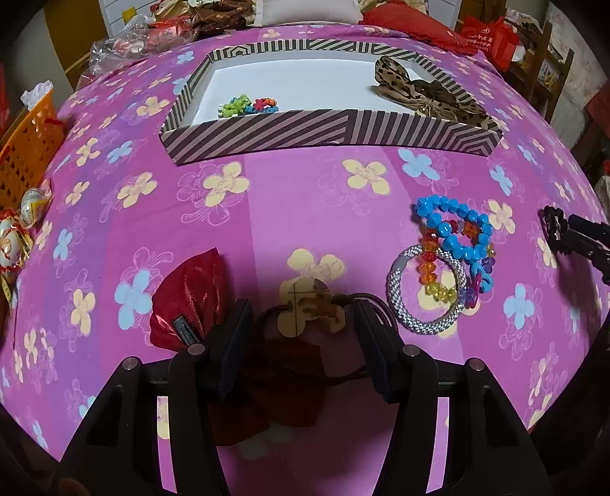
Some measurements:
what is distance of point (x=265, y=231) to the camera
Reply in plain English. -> Its depth is about 14.8 centimeters.
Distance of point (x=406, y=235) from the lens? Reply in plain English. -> Close to 14.6 centimeters.
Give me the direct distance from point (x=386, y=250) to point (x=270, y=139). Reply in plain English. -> Roughly 11.9 centimeters.
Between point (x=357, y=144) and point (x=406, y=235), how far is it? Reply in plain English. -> About 9.1 centimeters, straight-line.
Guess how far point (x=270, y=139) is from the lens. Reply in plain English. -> That's 16.7 centimeters.
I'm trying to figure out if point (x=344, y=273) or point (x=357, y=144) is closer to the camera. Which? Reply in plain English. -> Point (x=344, y=273) is closer.
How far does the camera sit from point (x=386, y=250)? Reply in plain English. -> Close to 14.2 centimeters.
